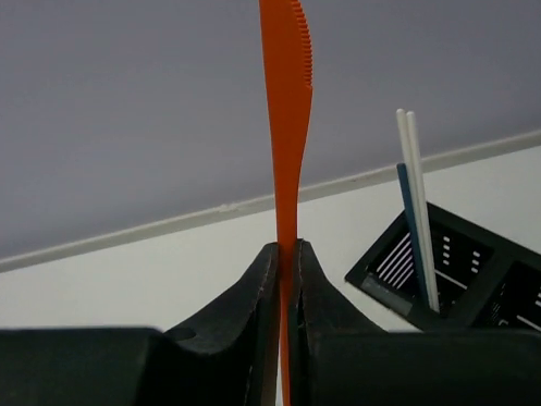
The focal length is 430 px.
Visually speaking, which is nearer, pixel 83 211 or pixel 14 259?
pixel 83 211

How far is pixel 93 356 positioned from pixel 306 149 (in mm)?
571

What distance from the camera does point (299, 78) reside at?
0.119 metres

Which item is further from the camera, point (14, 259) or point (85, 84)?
point (14, 259)

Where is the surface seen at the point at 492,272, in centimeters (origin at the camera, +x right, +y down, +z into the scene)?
(17.1, 5.4, 31.8)

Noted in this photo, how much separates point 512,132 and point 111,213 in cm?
60.4

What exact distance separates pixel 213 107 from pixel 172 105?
0.163ft

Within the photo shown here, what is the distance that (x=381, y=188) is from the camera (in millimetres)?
584

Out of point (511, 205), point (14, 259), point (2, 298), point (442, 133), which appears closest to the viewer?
point (511, 205)

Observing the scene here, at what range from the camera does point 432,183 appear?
563 mm

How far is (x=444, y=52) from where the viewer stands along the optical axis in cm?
49.1

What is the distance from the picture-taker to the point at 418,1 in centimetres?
44.4

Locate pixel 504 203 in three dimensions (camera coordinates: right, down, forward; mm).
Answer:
(289, 0, 509)

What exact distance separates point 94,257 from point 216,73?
13.28 inches

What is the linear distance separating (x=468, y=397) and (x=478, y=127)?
0.624 meters

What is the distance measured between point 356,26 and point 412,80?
0.105m

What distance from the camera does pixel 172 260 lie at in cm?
60.3

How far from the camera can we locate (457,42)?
18.95 inches

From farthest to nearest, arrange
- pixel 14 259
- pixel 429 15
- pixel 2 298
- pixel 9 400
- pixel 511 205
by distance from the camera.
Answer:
1. pixel 14 259
2. pixel 2 298
3. pixel 511 205
4. pixel 429 15
5. pixel 9 400

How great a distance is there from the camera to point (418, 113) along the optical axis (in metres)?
0.557

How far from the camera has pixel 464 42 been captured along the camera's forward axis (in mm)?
482

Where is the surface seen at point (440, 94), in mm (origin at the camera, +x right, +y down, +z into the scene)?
(218, -140, 534)

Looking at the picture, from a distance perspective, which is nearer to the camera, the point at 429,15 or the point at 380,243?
the point at 380,243
